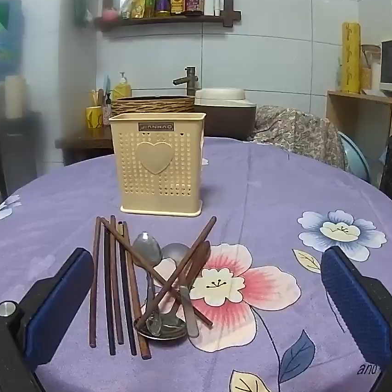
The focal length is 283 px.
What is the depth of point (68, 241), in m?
0.352
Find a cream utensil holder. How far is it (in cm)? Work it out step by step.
Pixel: (158, 164)
Edge pixels: (116, 164), (201, 164)
Apparent span = 201 - 116 = 85 px
Real span ≈ 13.1 cm
Distance from the camera = focal length × real span / apparent span = 283 × 13.1 / 85 = 43.6 cm
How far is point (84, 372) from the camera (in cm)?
16.6
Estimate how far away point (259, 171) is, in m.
0.641
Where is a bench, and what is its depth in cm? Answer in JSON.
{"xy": [299, 133], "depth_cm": 101.2}
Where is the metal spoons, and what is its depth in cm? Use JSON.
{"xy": [147, 250], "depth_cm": 32.4}
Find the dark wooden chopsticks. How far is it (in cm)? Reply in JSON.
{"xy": [114, 285], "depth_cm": 27.6}
